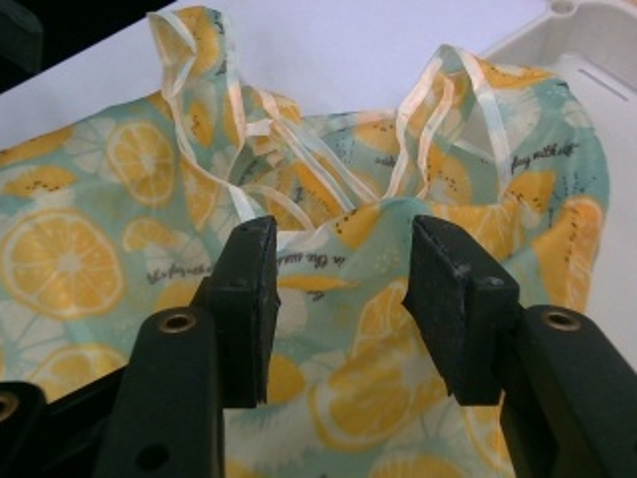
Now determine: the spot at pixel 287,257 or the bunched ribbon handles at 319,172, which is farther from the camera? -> the bunched ribbon handles at 319,172
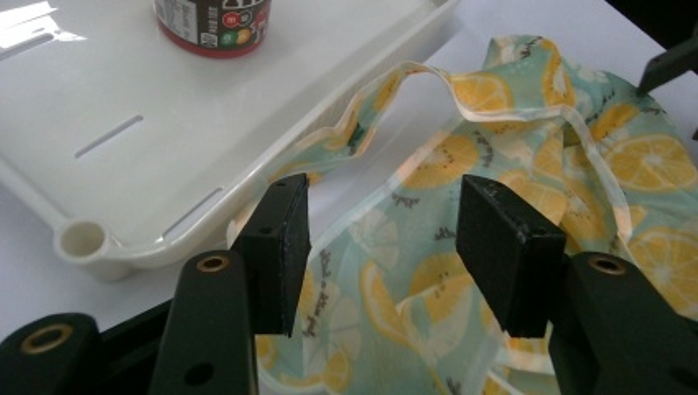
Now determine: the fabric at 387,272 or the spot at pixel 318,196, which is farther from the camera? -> the spot at pixel 318,196
